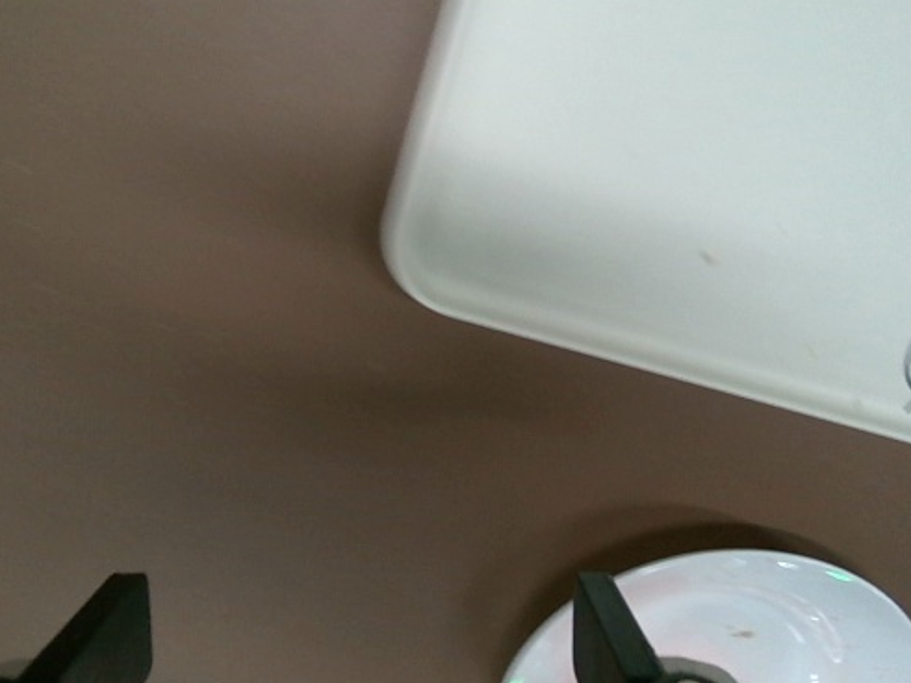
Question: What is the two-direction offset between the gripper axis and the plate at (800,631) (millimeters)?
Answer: Right 217 mm, down 123 mm.

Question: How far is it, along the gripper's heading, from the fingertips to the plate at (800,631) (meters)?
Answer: Approx. 0.203 m.

